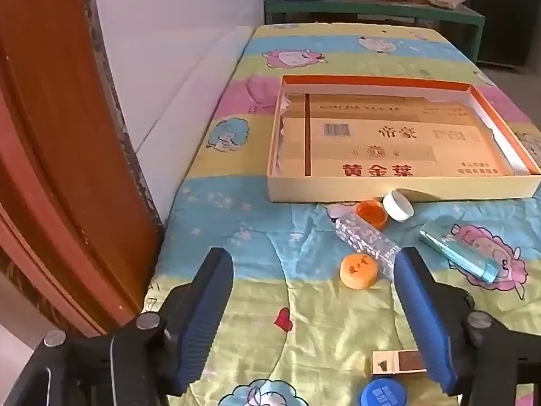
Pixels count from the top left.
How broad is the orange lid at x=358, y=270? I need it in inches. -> 1.3 in.
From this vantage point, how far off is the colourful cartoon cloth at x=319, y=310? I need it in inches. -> 9.4 in.
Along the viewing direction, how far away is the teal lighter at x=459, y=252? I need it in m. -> 0.268 m.
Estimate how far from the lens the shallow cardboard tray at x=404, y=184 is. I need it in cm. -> 31.5 cm.
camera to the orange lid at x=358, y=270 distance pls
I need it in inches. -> 10.1 in.
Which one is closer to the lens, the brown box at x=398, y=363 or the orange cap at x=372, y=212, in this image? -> The brown box.
